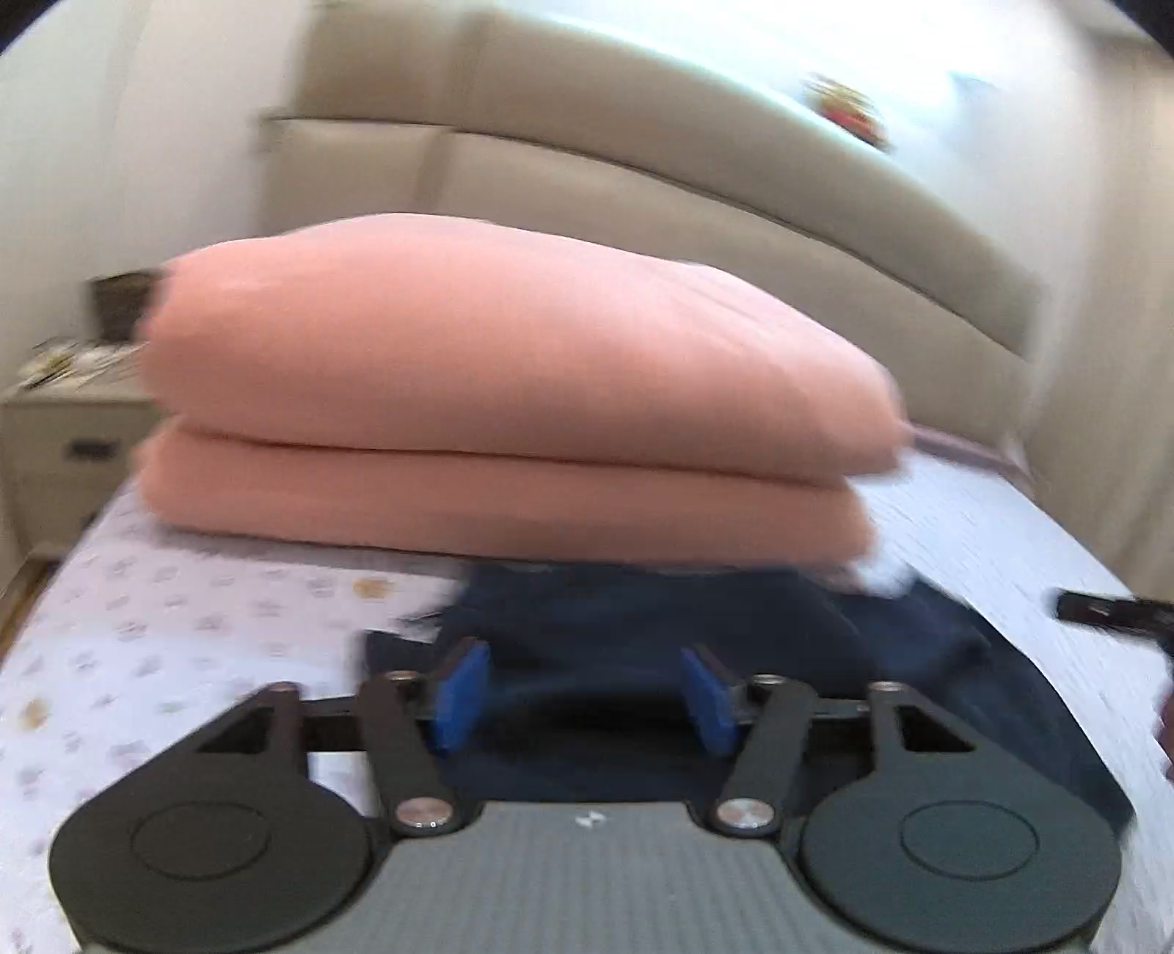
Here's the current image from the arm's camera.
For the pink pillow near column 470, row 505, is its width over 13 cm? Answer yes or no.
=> no
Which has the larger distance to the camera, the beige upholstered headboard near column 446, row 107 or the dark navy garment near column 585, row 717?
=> the beige upholstered headboard
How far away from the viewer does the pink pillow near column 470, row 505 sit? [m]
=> about 0.346 m
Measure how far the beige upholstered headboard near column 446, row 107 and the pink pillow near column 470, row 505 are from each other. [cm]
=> about 75.4 cm
